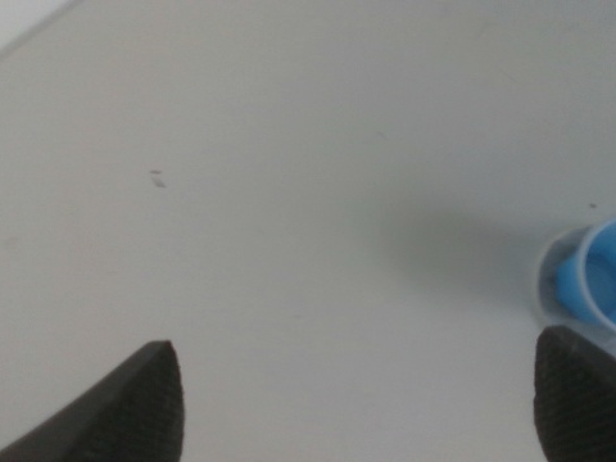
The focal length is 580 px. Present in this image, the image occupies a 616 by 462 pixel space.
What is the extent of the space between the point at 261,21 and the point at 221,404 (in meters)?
0.29

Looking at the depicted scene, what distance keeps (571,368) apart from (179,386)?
76mm

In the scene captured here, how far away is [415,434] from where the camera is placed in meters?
0.38

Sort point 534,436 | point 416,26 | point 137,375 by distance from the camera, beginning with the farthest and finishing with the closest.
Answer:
1. point 416,26
2. point 534,436
3. point 137,375

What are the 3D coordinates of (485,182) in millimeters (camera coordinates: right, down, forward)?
(130, -35, 418)

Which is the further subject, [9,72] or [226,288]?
[9,72]

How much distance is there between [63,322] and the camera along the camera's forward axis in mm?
400

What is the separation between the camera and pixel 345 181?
42.1 centimetres

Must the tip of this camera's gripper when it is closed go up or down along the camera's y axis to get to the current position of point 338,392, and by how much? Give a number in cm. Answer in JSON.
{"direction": "down", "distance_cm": 7.5}

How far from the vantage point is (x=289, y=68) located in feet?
1.47

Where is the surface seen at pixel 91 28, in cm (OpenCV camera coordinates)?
(-16.0, -15.0, 44.5)

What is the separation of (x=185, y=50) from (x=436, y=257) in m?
0.25

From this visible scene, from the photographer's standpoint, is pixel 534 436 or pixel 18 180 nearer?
pixel 534 436

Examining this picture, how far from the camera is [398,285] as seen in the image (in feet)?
1.30

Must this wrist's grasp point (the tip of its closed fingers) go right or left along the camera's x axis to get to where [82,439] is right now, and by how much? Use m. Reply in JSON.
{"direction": "left", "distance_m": 0.043}

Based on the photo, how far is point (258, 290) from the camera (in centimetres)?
39.9

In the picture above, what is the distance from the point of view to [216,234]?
40.9 centimetres

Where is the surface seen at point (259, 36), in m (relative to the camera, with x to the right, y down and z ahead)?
(-0.037, -0.150, 0.453)

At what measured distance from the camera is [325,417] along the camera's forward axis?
0.38m

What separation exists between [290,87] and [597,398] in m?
0.38

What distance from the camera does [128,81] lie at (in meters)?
0.45

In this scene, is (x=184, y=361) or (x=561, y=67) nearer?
(x=184, y=361)

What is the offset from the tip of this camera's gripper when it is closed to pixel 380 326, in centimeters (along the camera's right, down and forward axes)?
(3.8, 3.3, 27.1)

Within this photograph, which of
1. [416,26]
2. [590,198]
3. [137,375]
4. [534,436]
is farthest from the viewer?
[416,26]

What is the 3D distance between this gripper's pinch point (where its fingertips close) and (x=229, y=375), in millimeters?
284

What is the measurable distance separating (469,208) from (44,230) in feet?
0.97

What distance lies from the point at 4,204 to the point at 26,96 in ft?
0.26
